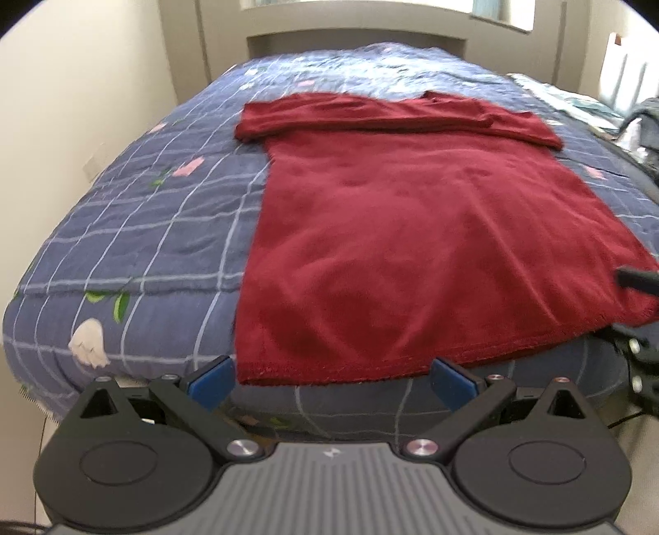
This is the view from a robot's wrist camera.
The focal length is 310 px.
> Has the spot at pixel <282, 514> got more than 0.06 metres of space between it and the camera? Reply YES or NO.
NO.
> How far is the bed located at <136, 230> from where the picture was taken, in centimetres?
25.5
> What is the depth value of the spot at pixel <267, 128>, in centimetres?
36.1
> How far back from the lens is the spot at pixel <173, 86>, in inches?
60.2
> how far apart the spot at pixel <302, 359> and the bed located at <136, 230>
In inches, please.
8.7
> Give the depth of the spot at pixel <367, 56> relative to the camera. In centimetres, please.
96.1
